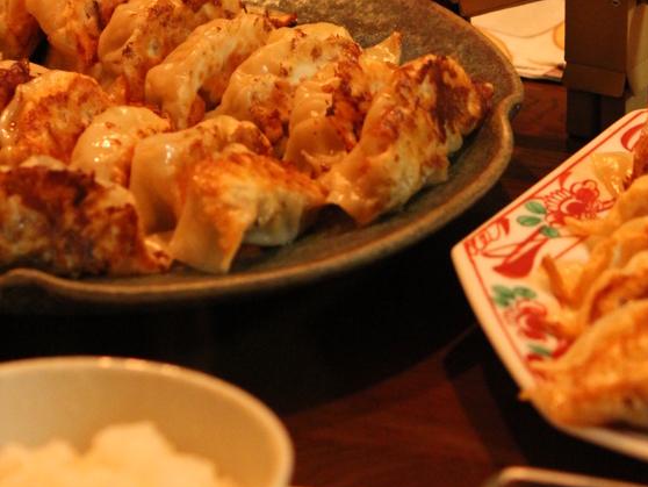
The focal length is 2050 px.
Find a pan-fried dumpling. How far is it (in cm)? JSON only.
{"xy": [408, 137], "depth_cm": 87.6}
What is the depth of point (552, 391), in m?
0.76
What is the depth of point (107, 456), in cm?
68.1
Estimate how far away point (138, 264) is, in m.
0.83
